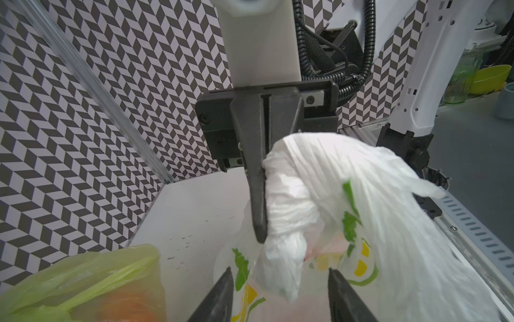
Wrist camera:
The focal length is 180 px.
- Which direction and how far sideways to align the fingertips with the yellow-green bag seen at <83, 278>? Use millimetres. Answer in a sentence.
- The left-right offset of the yellow-green bag seen at <83, 278> with respect to the end effector is 274 millimetres left.
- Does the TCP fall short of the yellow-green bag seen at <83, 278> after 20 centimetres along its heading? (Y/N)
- N.
